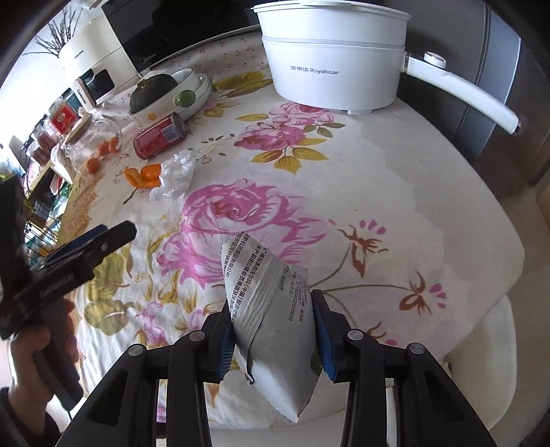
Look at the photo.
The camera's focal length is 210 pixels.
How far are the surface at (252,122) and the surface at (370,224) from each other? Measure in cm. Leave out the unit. 22.8
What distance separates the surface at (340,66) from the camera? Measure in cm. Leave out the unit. 18.4
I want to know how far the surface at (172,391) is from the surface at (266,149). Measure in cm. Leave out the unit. 25.8
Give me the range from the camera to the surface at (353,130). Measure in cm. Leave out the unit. 24.2
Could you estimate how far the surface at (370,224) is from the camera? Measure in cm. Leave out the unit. 18.3
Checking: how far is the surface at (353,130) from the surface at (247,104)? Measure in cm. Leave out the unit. 18.8
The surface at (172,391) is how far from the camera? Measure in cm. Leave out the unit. 4.6
